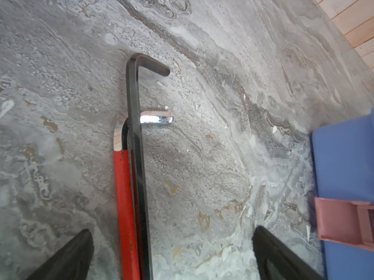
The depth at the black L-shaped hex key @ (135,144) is five inches.
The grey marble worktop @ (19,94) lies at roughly four inches from the camera.
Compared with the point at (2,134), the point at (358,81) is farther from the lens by fifteen inches.
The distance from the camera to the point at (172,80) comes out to six inches.
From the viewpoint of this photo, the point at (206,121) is seven inches away.
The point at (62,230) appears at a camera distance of four inches.
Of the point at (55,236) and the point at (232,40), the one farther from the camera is the point at (232,40).
